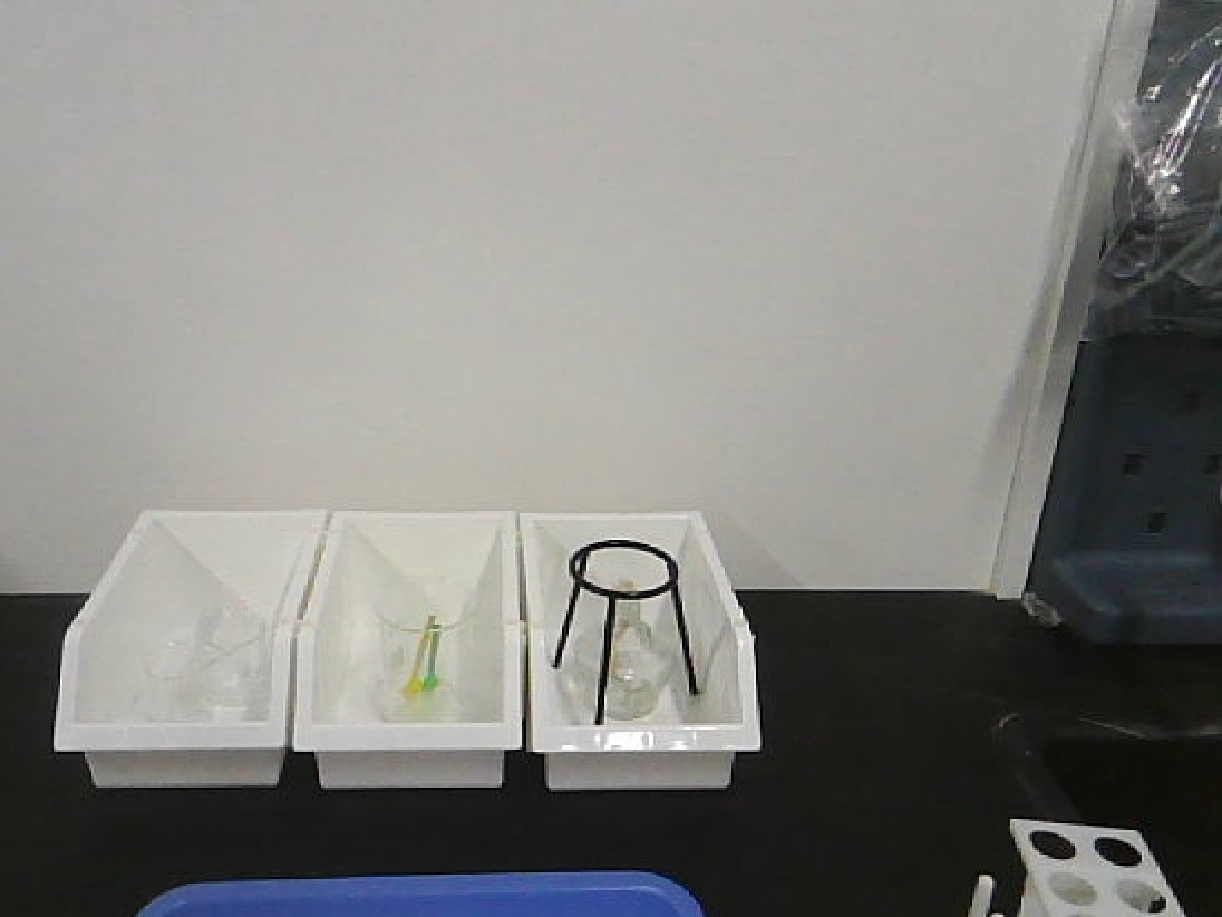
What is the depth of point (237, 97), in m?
0.847
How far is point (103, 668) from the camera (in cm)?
79.1
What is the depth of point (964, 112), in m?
0.858
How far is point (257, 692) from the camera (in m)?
0.879
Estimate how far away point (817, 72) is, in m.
0.847
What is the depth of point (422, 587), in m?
0.938
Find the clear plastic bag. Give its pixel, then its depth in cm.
(1160, 259), 81.4 cm
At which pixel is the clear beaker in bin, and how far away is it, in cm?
(420, 672), 86.1 cm
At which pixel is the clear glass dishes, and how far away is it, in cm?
(212, 674), 86.3 cm
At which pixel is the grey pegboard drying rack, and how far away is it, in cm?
(1129, 549), 97.7 cm
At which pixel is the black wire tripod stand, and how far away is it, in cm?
(578, 578), 93.3 cm
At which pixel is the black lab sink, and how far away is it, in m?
(1035, 773), 0.800 m
